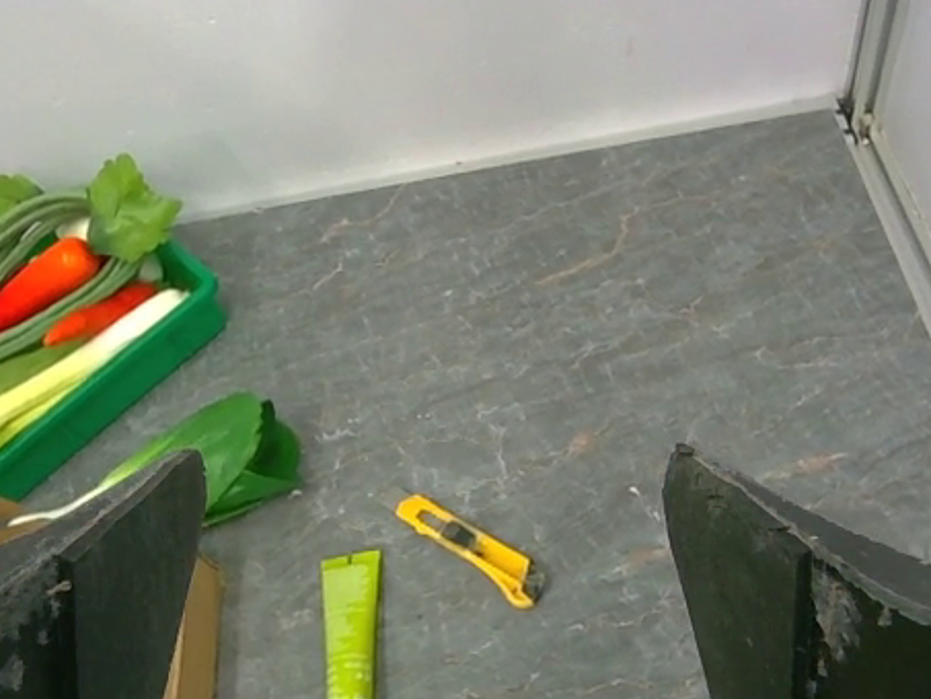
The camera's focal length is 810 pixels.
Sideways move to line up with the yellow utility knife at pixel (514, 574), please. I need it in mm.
53 mm to the right or so.
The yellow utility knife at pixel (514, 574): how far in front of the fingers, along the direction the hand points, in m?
The yellow utility knife at pixel (514, 574): 0.165 m.
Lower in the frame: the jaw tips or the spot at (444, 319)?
In the frame, the jaw tips appear lower than the spot at (444, 319).
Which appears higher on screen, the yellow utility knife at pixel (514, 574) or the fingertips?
The fingertips are higher in the picture.
